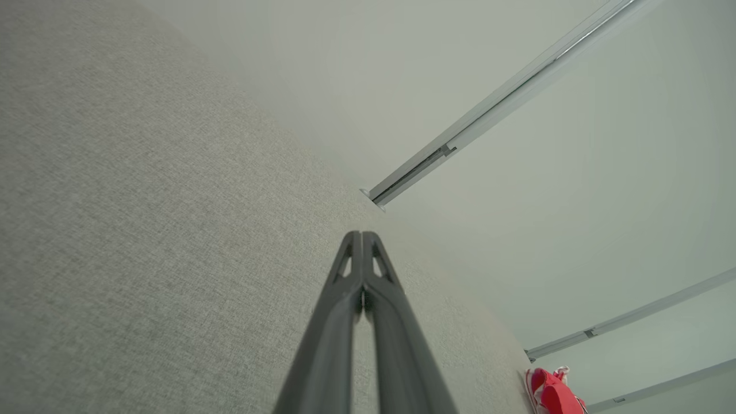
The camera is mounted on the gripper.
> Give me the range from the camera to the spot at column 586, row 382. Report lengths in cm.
Maybe 127.4 centimetres.
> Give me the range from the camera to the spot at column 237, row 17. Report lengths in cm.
Maybe 60.5 centimetres.
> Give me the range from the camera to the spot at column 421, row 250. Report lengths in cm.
Maybe 50.9 centimetres.
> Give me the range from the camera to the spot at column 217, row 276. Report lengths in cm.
Maybe 18.7 centimetres.
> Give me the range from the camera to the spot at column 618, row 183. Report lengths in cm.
Maybe 77.7 centimetres.
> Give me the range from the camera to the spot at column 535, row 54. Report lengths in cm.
Maybe 61.9 centimetres.
